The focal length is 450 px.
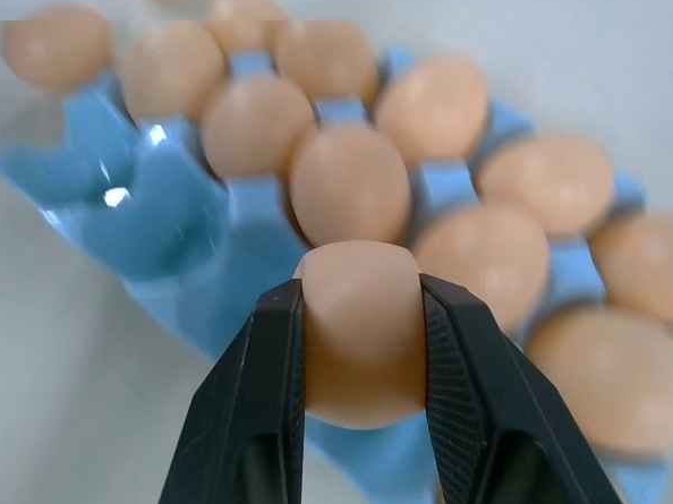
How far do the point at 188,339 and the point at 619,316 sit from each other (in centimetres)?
12.4

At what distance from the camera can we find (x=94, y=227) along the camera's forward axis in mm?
144

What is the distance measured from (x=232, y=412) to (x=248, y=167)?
0.100 meters

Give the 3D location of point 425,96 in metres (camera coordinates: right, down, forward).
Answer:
(0.031, -0.054, 0.155)

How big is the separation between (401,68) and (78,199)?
0.133 metres

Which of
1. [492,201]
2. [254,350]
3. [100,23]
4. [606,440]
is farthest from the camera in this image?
[100,23]

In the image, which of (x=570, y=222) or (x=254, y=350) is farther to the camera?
(x=570, y=222)

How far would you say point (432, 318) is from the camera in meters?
0.081

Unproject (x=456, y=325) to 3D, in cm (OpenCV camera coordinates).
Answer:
(1.9, 1.2, 7.1)

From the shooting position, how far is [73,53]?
17.9cm

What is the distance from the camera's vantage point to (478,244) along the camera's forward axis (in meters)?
0.129

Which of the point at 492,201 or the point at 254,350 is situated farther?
the point at 492,201

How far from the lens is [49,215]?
5.56 inches

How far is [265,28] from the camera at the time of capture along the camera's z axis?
0.179 metres

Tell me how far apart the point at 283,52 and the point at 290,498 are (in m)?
0.155

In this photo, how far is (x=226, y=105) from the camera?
14.6 centimetres

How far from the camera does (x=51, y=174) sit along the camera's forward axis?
163 millimetres

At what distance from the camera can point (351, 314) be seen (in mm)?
84

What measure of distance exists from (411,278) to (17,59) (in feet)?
0.603

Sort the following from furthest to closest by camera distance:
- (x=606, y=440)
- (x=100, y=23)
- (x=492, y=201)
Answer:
(x=100, y=23)
(x=492, y=201)
(x=606, y=440)

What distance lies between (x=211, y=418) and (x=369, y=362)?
3.3 cm

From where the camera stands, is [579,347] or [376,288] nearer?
[376,288]

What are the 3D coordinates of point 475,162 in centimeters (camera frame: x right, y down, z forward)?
(5.0, -3.2, 16.1)
